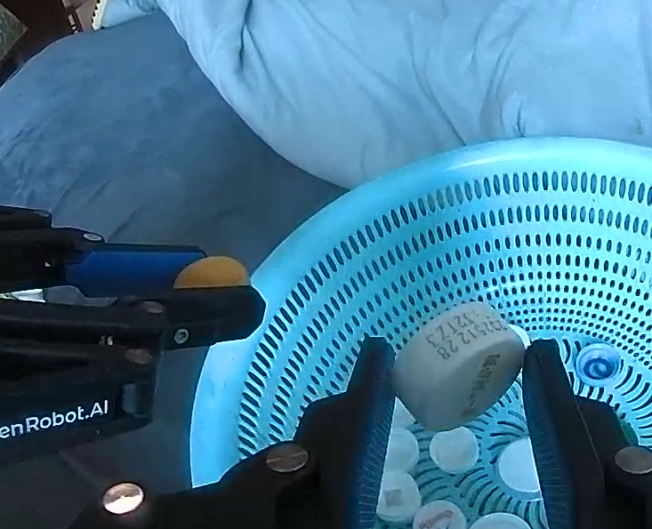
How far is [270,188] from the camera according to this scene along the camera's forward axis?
605 mm

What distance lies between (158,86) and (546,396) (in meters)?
0.929

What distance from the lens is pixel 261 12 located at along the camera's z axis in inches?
30.56

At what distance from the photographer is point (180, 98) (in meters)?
0.836

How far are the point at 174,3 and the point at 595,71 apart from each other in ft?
2.514

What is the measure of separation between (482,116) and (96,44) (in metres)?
1.085

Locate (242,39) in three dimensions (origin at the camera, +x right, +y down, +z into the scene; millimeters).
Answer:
(-130, -312, 727)

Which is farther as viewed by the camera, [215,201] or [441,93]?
[215,201]

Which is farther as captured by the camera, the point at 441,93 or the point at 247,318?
the point at 441,93

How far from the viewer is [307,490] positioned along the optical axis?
0.260 feet

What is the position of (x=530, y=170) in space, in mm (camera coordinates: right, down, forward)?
(139, -64, 352)

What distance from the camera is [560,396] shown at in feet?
0.306

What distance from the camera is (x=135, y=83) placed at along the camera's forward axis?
3.067ft

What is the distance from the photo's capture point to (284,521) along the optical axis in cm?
7.3

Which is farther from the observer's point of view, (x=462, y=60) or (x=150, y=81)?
(x=150, y=81)

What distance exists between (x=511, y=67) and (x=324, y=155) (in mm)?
228

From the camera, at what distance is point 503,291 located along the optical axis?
392 millimetres

